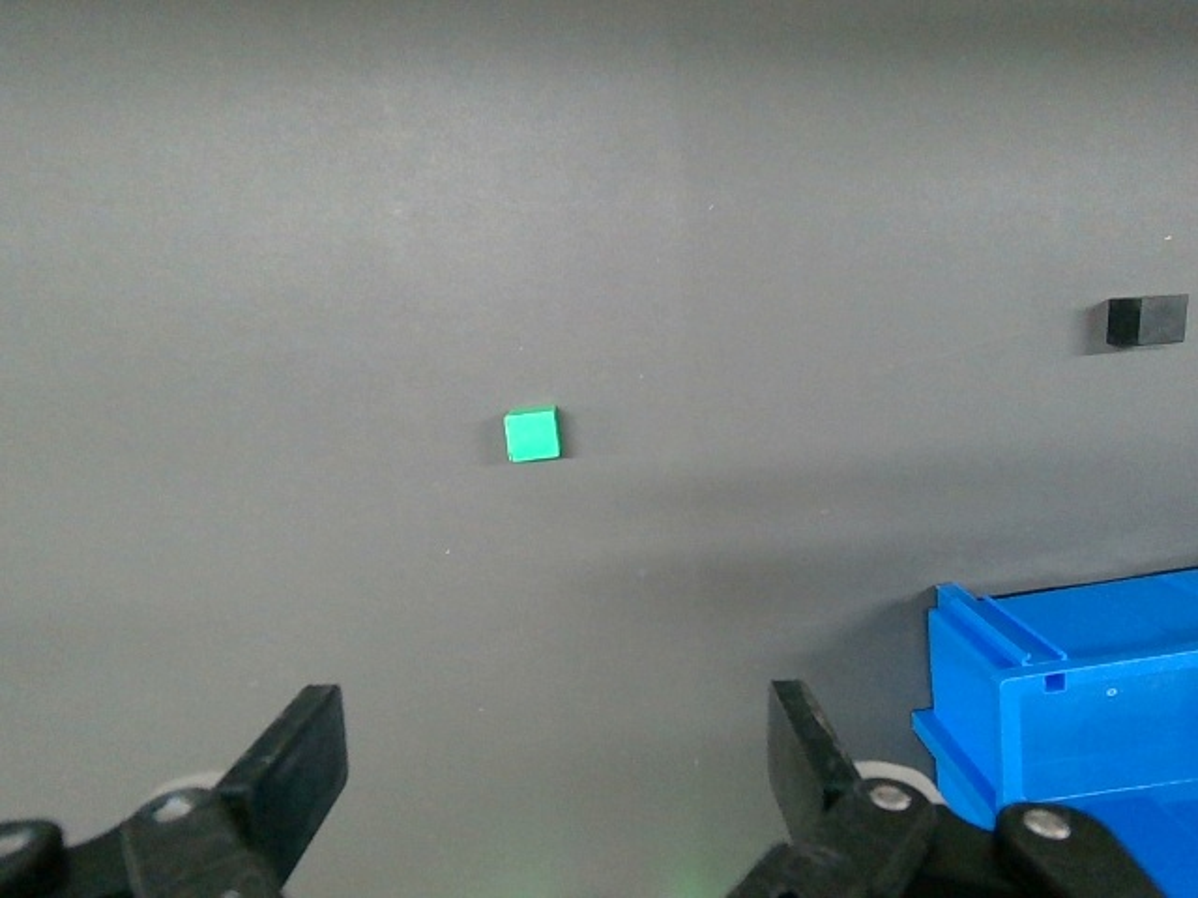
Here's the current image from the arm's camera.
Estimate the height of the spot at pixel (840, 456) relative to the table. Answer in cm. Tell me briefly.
Measured up from the table, the spot at pixel (840, 456) is at 0.0 cm.
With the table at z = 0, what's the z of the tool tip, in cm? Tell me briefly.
To bring its tips level with the table, the hand must descend 41.9 cm.
